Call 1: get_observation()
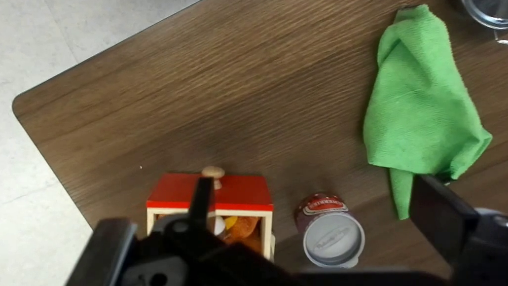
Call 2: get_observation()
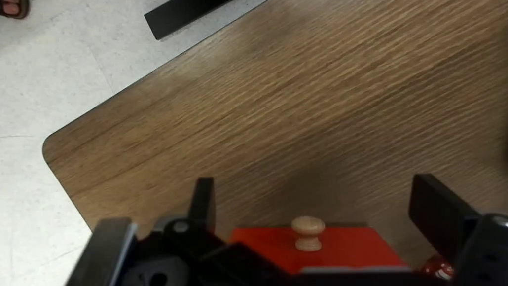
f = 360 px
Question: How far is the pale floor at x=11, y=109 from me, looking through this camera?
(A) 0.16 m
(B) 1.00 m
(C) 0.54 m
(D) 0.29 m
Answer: B

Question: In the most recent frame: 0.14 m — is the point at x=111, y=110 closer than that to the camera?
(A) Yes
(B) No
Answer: B

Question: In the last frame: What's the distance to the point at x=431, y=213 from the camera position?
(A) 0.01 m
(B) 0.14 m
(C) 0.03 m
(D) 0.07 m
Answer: B

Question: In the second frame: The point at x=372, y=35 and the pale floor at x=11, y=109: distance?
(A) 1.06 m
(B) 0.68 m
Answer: A

